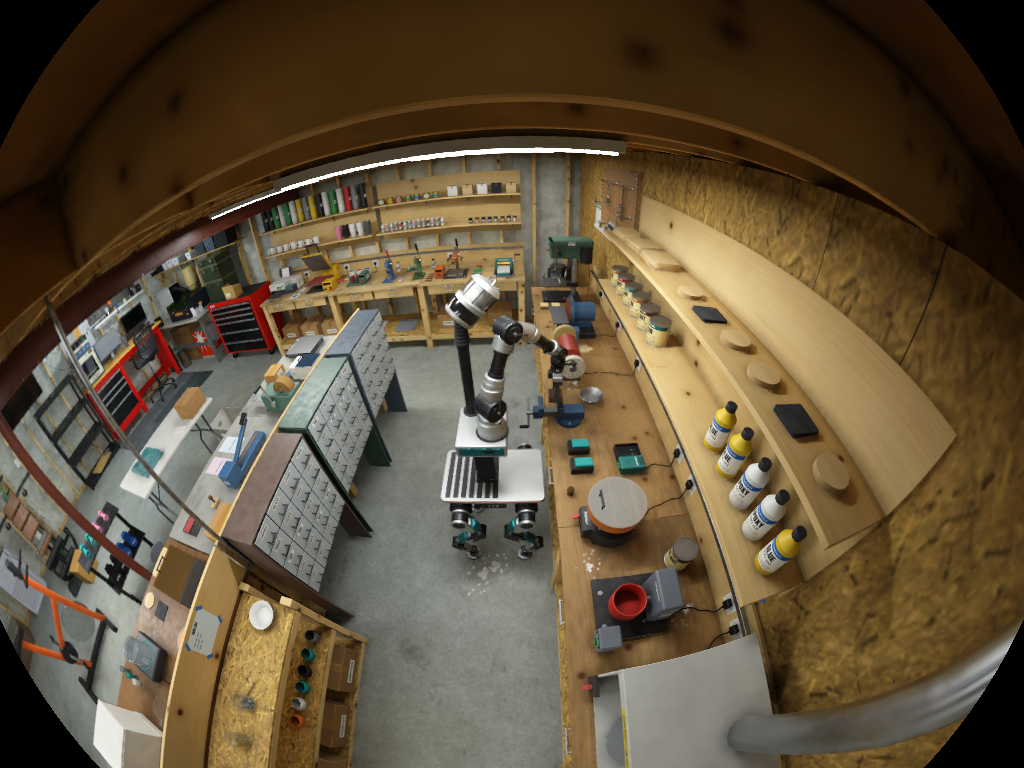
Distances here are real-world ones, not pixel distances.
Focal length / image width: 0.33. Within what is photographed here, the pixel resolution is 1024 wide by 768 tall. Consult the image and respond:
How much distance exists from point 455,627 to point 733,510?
5.719 ft

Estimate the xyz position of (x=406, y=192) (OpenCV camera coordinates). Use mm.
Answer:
(-1238, -2247, 3420)

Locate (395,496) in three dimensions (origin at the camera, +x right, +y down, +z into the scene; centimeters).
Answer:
(-91.7, 88.6, 246.9)

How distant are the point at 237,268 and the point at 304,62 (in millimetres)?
5756

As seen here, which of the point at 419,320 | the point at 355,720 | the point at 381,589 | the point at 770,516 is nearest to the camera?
the point at 770,516

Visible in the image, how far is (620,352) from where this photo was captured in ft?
7.782

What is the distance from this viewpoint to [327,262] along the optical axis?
3633 mm

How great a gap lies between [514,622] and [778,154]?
2432 mm

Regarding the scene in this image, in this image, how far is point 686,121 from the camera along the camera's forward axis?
50.0 cm

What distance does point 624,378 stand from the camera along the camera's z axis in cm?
213.6

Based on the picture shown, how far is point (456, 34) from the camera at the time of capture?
0.595 ft

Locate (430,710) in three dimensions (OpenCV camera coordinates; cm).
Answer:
(-46.2, 185.3, 125.1)

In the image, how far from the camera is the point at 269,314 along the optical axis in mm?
3716

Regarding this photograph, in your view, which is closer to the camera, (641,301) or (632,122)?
(632,122)

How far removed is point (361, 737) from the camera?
1042 mm

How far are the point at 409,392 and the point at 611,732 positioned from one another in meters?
3.312

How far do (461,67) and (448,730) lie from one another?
2.420 m

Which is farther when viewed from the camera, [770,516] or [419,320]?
[419,320]

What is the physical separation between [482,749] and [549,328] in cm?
293.8

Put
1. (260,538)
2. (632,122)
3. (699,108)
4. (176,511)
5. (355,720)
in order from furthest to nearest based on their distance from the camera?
1. (176,511)
2. (355,720)
3. (260,538)
4. (632,122)
5. (699,108)

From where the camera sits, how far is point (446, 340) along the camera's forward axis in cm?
424.9

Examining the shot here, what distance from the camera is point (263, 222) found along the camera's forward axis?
329.9 cm

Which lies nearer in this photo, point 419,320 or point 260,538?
point 260,538
